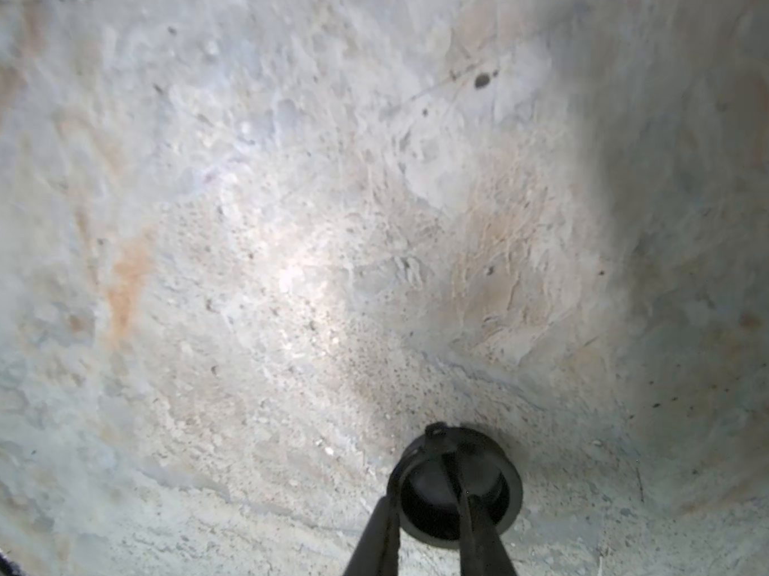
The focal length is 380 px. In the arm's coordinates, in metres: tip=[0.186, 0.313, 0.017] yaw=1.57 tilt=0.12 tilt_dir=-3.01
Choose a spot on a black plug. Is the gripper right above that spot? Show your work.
Black plug: at (455, 482)
Where the gripper would land: (423, 489)
Offset right in the picture ~ 0.008 m
Offset up in the picture ~ 0.004 m
Picture right, in the arm's axes = (cos(yaw), sin(yaw)) = (cos(1.57), sin(1.57)) = (0.001, 1.000)
Picture up, in the arm's axes = (-sin(yaw), cos(yaw)) = (-1.000, 0.001)
Move = offset right * picture right + offset up * picture up = 0.008 * (0.001, 1.000) + 0.004 * (-1.000, 0.001) = (-0.004, 0.008) m
Goal = tip + move = (0.186, 0.313) + (-0.004, 0.008) = (0.182, 0.321) m
Length of the move = sqrt((-0.004)**2 + 0.008**2) = 0.009 m
Lined up (within 0.02 m)? 0.009 < 0.02, so yes
